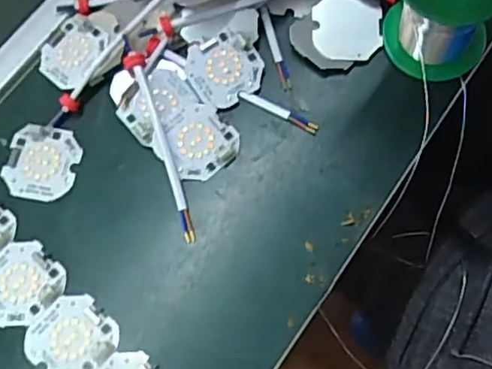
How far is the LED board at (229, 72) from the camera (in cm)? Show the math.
Endpoints: (192, 45), (230, 108)
Real size ≈ 4.8 cm
Apparent size = √((230 − 192)² + (108 − 45)²) = 74 px
Focal length ≈ 590 px
Distance = focal length × real size ÷ apparent size = 590 × 4.8 ÷ 74 = 38.3 cm
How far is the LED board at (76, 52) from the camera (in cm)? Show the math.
Endpoints: (113, 24), (61, 91)
Real size ≈ 5.6 cm
Apparent size = √((113 − 61)² + (91 − 24)²) = 85 px
Distance = focal length × real size ÷ apparent size = 590 × 5.6 ÷ 85 = 38.9 cm
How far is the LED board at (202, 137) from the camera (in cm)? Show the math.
Endpoints: (179, 176), (236, 130)
Real size ≈ 4.6 cm
Apparent size = √((236 − 179)² + (176 − 130)²) = 73 px
Distance = focal length × real size ÷ apparent size = 590 × 4.6 ÷ 73 = 37.2 cm
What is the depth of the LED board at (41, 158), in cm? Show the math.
Endpoints: (51, 126), (31, 201)
Real size ≈ 4.9 cm
Apparent size = √((51 − 31)² + (201 − 126)²) = 78 px
Distance = focal length × real size ÷ apparent size = 590 × 4.9 ÷ 78 = 37.1 cm
